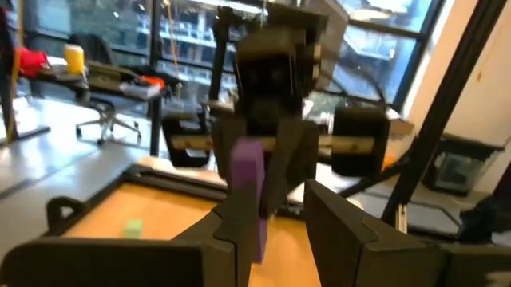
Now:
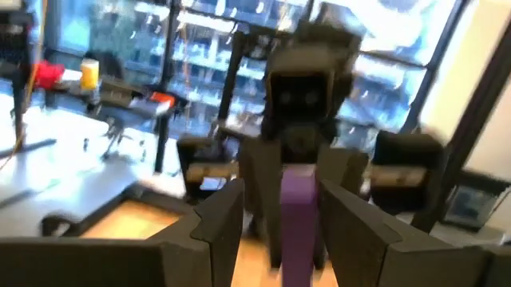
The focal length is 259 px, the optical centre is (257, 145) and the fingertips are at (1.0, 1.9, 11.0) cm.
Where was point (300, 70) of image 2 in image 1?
[262, 53]
